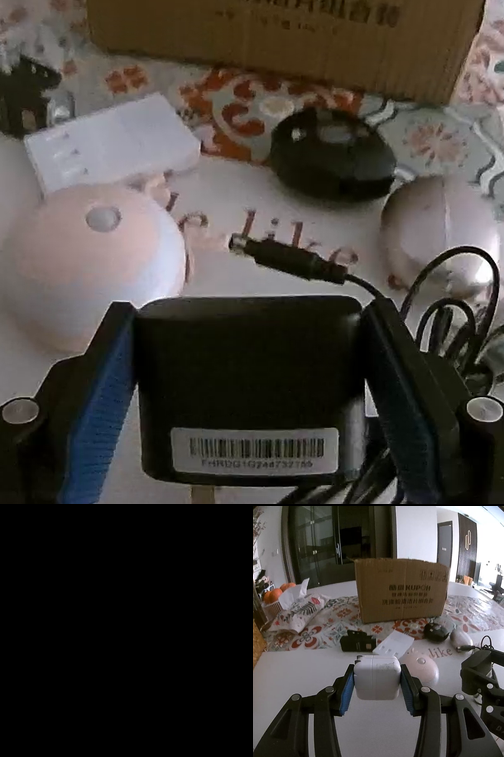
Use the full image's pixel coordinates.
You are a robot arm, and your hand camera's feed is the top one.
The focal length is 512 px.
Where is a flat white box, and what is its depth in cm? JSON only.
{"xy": [110, 150], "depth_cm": 22.8}
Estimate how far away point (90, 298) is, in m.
0.16
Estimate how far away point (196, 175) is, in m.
0.24
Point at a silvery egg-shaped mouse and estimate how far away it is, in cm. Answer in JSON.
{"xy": [441, 233], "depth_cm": 18.9}
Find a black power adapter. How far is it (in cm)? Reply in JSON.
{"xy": [251, 378], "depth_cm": 10.0}
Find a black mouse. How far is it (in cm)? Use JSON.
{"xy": [329, 158], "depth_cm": 22.1}
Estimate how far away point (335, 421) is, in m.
0.10
